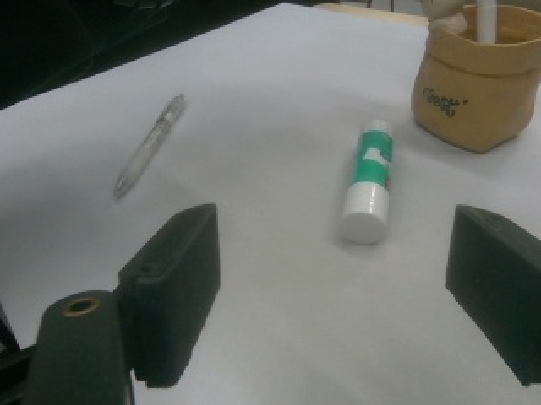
So how far away from us is the cup at 484,76 in this picture (m)? Just the number. 0.215
Give me the range from the camera to the spot at pixel 332,343. Measure in m. Just the number. 0.167
Is the camera closer to the spot at pixel 366,299 than to the spot at pixel 418,32? Yep
I'd like to know how much farther the spot at pixel 404,17 is than the glue stick at 371,179 from where the camera is. Measure in m. Just the number. 0.303
Estimate depth: the spot at pixel 267,346. Measure in m. Just the number. 0.171
For this image, is the camera closer to the spot at pixel 462,296 or not, when compared with the spot at pixel 169,142? Yep
